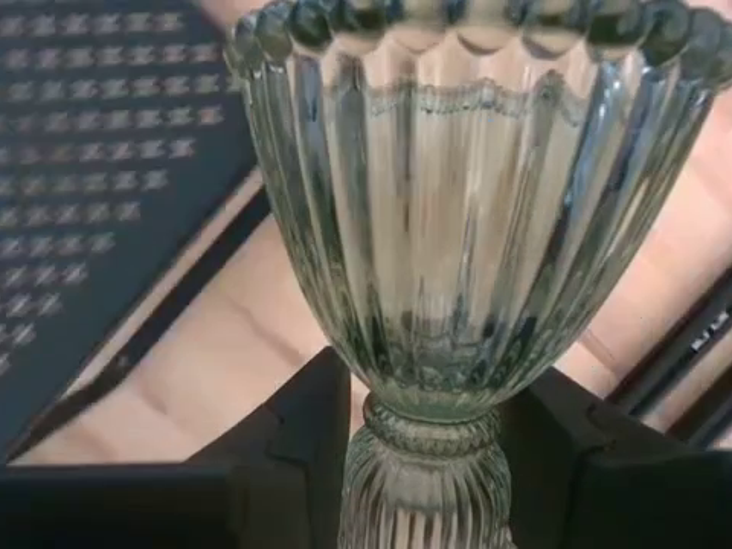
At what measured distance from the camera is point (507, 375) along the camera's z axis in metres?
0.08

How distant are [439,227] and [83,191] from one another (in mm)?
174

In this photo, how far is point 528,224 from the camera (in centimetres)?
6.3

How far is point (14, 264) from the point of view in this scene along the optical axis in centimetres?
19.2

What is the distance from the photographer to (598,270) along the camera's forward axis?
0.229 feet

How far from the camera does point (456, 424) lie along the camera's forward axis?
0.268ft

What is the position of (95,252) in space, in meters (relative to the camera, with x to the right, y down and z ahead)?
(-0.106, -0.009, 0.193)

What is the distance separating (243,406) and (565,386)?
29.6 centimetres

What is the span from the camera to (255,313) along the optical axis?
33.5 centimetres

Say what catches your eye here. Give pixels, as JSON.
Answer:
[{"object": "pale green glass holder", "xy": [471, 229]}]

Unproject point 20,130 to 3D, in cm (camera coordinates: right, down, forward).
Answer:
(-13.0, -5.4, 18.5)

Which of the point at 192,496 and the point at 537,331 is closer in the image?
the point at 192,496

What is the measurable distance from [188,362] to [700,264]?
14.48 inches

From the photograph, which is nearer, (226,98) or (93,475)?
(93,475)

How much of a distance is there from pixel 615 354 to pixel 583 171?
0.34 meters

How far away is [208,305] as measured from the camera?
1.090 ft

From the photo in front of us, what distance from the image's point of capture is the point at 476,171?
0.06 m

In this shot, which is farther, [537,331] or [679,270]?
[679,270]
